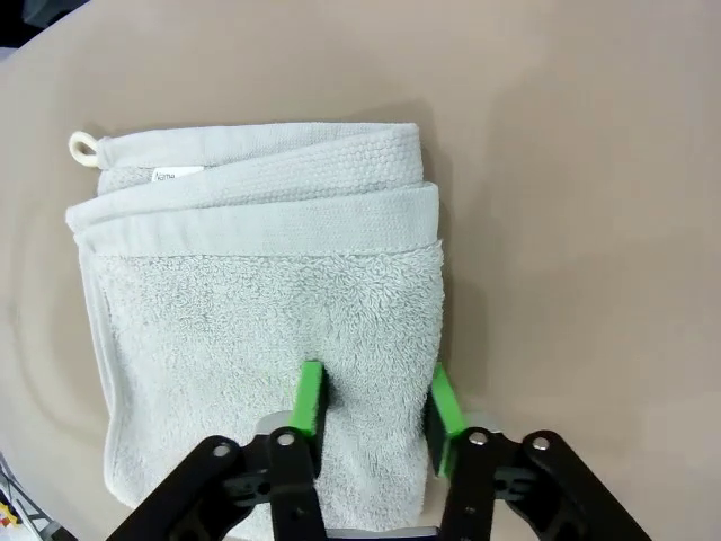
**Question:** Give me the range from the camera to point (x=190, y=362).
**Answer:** 165 millimeters.

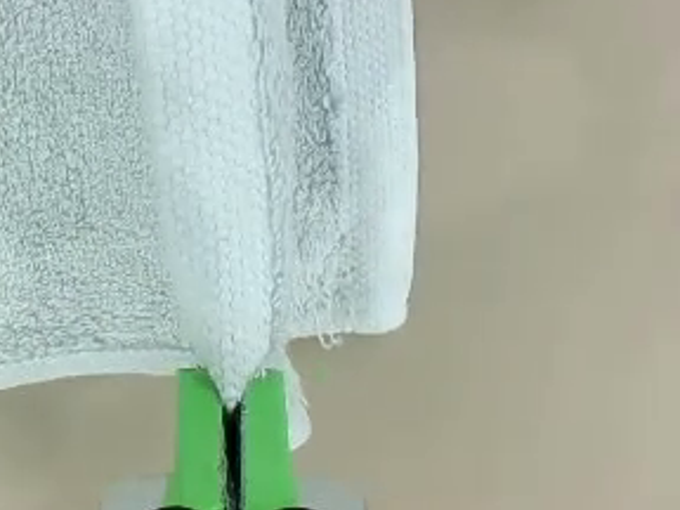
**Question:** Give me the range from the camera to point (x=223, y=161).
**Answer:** 148 millimeters.

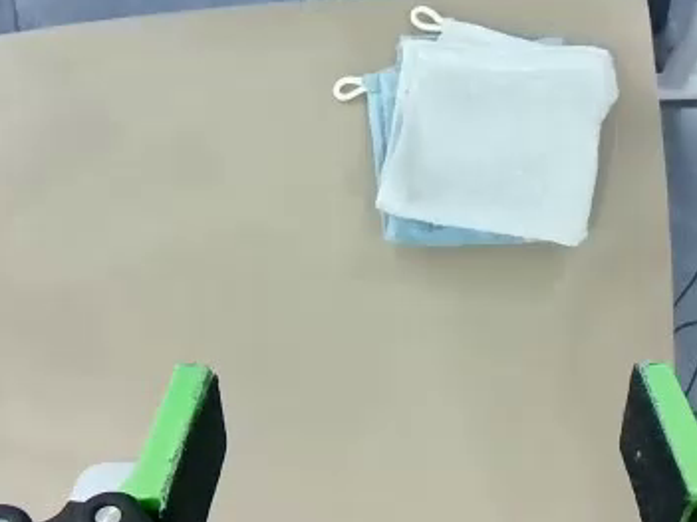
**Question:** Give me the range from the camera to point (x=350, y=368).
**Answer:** 611 millimeters.

